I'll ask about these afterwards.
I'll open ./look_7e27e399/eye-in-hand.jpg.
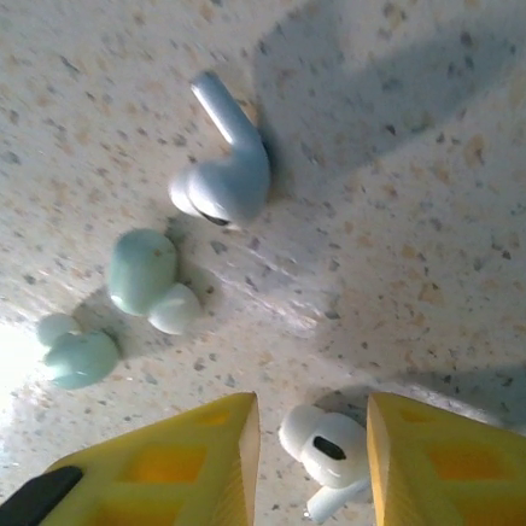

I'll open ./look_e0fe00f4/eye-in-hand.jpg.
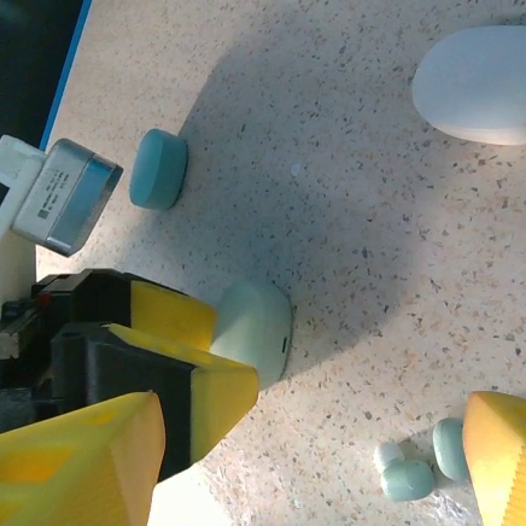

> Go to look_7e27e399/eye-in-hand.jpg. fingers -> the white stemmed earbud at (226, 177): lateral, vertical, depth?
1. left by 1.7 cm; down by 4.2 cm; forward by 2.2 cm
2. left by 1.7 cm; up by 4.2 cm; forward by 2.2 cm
2. left by 1.7 cm; up by 4.2 cm; forward by 2.2 cm
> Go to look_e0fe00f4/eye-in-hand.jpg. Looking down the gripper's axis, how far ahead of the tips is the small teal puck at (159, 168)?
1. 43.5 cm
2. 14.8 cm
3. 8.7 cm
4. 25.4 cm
4. 25.4 cm
